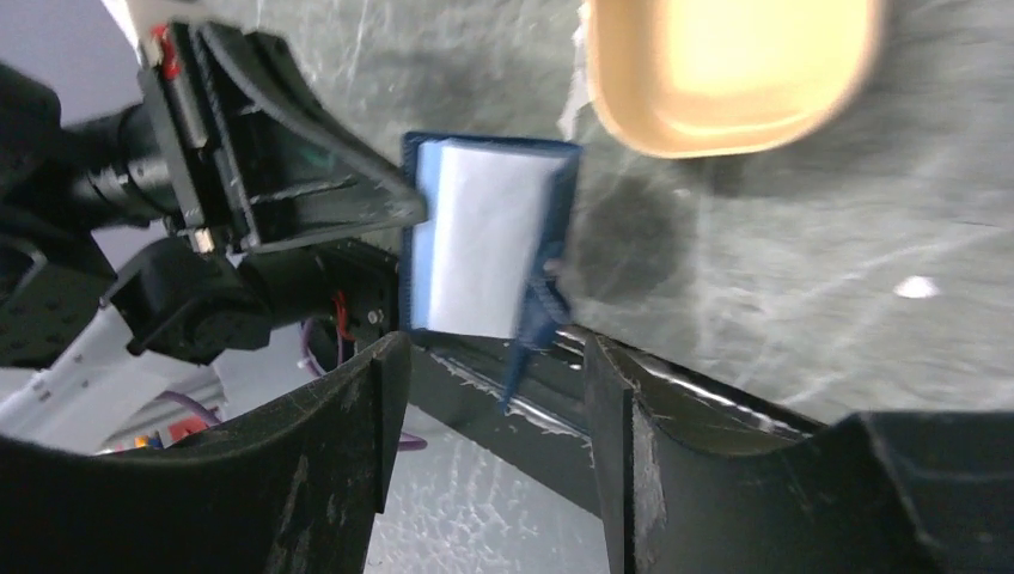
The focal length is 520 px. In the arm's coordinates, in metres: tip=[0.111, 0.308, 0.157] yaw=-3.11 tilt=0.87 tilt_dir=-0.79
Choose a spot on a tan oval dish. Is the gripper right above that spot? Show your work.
Tan oval dish: pixel (724, 77)
Going straight down, the gripper lands at: (691, 259)
Error right in the image ≈ 0.009 m
Error up in the image ≈ 0.085 m
Image right, in the arm's axes = (cos(yaw), sin(yaw)) = (cos(-3.11), sin(-3.11)) = (-1.000, -0.032)
Image up, in the arm's axes = (-sin(yaw), cos(yaw)) = (0.032, -1.000)
Move = error right × image right + error up × image up = 0.009 × (-1.000, -0.032) + 0.085 × (0.032, -1.000) = (-0.006, -0.085) m
New position = tip + move = (0.111, 0.308) + (-0.006, -0.085) = (0.105, 0.223) m
Length of the move = √((-0.006)² + (-0.085)²) = 0.085 m
Lined up (within 0.02 m)? 0.085 ≥ 0.02, so no
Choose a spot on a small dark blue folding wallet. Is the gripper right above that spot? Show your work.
Small dark blue folding wallet: pixel (494, 182)
Going straight down, the gripper lands at: (691, 259)
Error right in the image ≈ -0.059 m
Error up in the image ≈ 0.040 m
Image right, in the arm's axes = (cos(yaw), sin(yaw)) = (cos(-3.11), sin(-3.11)) = (-1.000, -0.032)
Image up, in the arm's axes = (-sin(yaw), cos(yaw)) = (0.032, -1.000)
Move = error right × image right + error up × image up = -0.059 × (-1.000, -0.032) + 0.040 × (0.032, -1.000) = (0.060, -0.038) m
New position = tip + move = (0.111, 0.308) + (0.060, -0.038) = (0.171, 0.270) m
Length of the move = √(0.060² + (-0.038)²) = 0.071 m
Lined up (within 0.02 m)? 0.071 ≥ 0.02, so no
